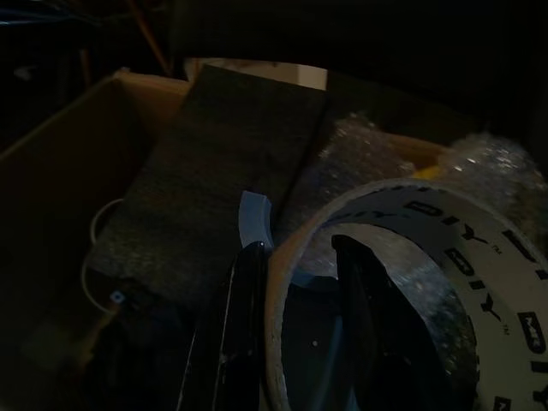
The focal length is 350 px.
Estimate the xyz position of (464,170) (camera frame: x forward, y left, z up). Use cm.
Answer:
(27.4, -14.8, 2.3)

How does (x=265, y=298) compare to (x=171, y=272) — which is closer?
(x=265, y=298)

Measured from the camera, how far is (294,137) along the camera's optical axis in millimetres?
320

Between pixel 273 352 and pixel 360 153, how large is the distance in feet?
0.90

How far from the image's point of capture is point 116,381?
0.23m

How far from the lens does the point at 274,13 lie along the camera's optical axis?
1.331 ft

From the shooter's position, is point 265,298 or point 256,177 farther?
point 256,177

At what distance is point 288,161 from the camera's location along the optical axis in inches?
12.11

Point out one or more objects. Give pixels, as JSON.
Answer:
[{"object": "white tape roll", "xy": [412, 257]}]

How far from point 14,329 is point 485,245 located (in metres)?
0.42

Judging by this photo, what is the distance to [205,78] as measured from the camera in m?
0.37

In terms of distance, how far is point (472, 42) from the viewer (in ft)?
1.16

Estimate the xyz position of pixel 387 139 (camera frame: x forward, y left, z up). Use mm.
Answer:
(320, -102, 55)

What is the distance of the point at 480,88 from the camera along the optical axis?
0.37m

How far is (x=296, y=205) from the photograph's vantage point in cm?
29.5

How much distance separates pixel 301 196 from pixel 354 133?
3.24 inches

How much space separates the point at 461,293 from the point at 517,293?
19 millimetres
